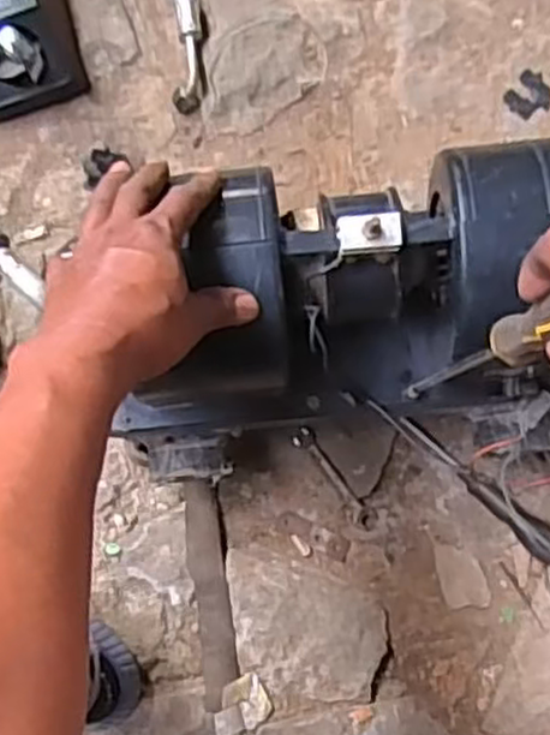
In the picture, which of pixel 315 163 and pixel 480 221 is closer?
pixel 480 221

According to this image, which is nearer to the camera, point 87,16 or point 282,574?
point 282,574

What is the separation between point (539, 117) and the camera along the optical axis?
84.9 centimetres

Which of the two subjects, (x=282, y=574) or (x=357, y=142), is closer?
(x=282, y=574)

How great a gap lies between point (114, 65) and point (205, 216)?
0.396m

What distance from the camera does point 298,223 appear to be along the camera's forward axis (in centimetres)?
56.6

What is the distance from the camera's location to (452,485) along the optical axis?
780 millimetres

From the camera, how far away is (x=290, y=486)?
0.788 m

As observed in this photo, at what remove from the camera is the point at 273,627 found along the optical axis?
0.749 m

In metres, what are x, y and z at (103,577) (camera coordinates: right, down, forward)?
(-0.154, 0.190, 0.768)

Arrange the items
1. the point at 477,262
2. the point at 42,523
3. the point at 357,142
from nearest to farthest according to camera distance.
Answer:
the point at 42,523 → the point at 477,262 → the point at 357,142

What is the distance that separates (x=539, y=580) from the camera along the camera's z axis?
0.760 m

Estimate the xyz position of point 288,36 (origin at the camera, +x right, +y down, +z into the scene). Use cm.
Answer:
(1.2, -28.8, 85.4)

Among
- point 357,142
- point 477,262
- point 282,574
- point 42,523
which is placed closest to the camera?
point 42,523

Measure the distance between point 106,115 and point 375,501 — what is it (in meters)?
0.435

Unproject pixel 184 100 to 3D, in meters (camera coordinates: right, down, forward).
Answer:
(-0.083, -0.235, 0.856)

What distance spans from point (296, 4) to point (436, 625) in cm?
57.4

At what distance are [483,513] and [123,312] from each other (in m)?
0.462

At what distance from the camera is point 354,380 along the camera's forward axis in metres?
0.624

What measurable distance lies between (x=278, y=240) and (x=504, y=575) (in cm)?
40.7

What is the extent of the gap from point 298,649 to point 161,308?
1.386ft

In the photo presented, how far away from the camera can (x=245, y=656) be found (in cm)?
75.2

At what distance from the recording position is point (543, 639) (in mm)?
742
